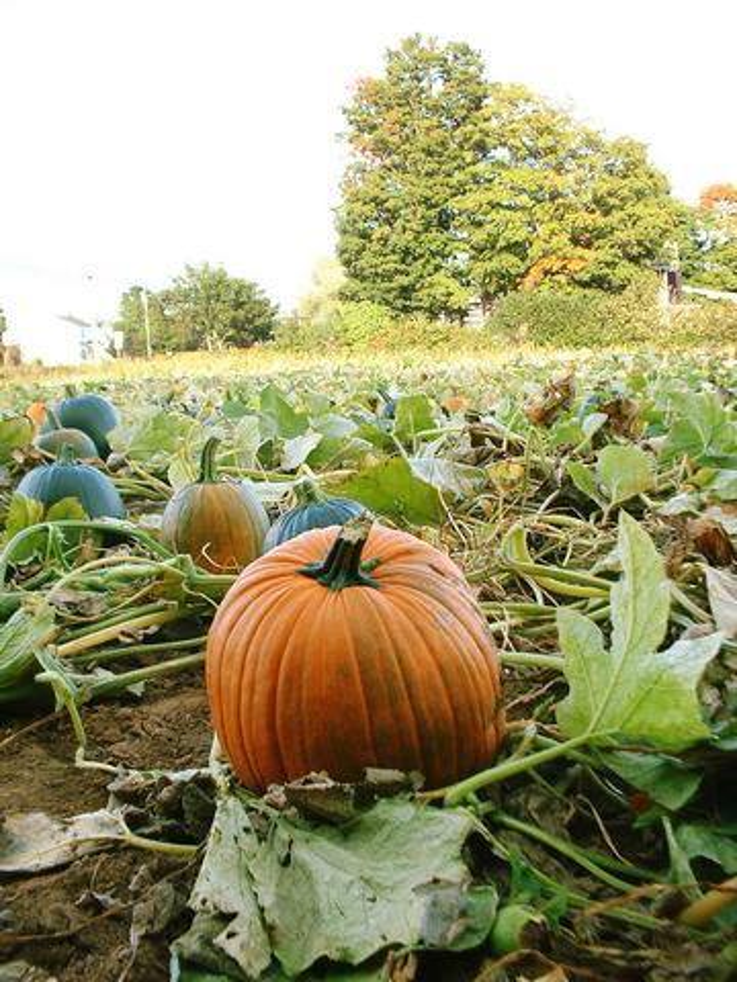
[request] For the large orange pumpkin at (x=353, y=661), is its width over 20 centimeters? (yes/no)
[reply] yes
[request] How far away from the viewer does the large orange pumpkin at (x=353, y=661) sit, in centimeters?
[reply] 157.7
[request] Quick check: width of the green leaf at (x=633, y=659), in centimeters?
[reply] 15.0
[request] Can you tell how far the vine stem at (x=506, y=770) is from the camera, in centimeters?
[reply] 152.4
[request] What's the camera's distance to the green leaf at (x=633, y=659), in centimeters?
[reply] 149.5
